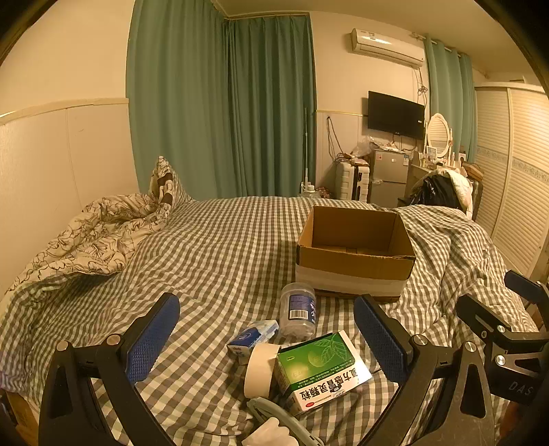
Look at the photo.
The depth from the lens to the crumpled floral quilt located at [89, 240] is 488 mm.
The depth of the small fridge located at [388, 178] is 1763 mm.
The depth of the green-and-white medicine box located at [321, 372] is 190 mm.
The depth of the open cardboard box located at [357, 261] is 327 mm.
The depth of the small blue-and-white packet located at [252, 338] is 282 mm.
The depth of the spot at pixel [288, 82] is 1872 mm.
